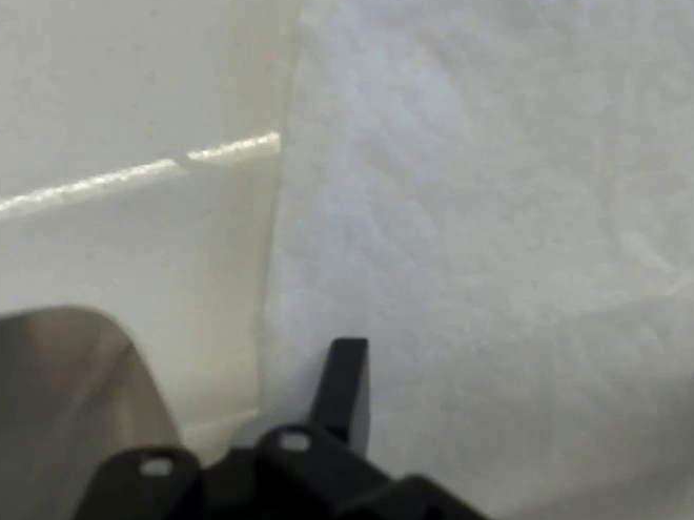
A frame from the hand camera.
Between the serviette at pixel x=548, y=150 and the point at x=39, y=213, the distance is 0.102 m.
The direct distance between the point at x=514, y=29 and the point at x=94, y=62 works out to 0.080 m.
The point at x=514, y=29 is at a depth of 0.149 m.
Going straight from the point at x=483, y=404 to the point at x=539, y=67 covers 0.076 m.
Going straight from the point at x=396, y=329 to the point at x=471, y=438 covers 0.033 m.
